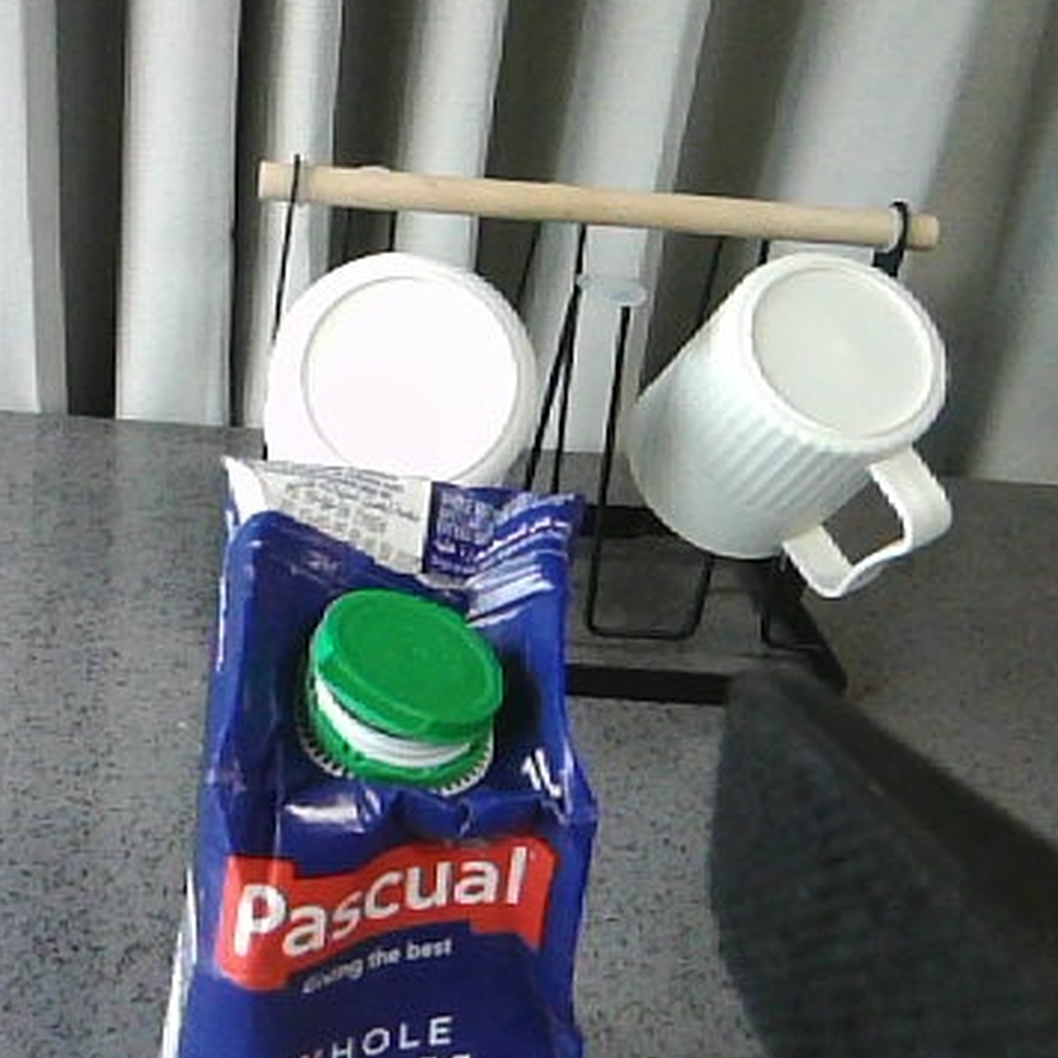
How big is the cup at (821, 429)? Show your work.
Actual size ≈ 11.3 cm
Edge pixels: (715, 551), (924, 312)
Size in pixels = √((924 - 715)² + (551 - 312)²) = 317 px
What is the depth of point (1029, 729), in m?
0.55
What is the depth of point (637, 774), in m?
0.50
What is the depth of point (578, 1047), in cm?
23.5
